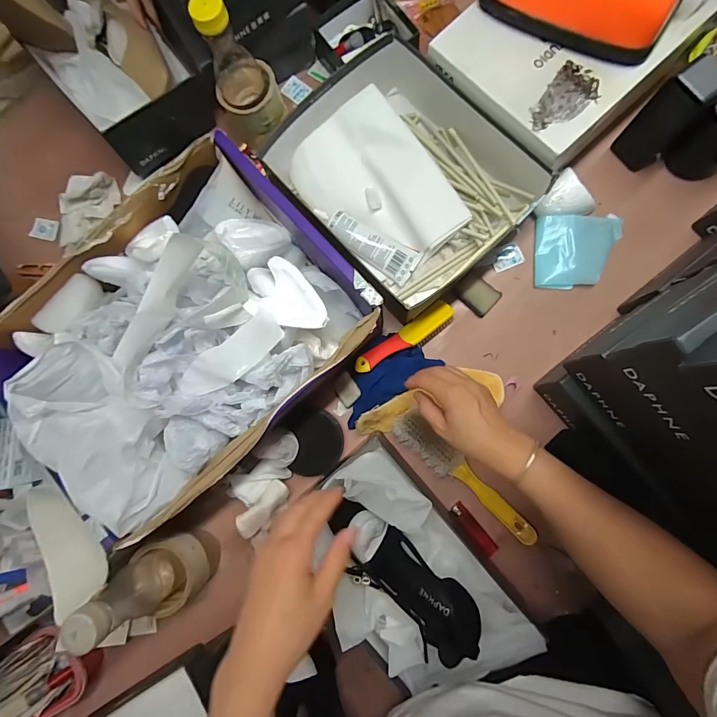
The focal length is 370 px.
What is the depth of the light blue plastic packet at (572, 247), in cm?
54.1
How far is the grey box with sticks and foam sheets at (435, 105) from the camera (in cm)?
53.6
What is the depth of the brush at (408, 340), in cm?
52.3
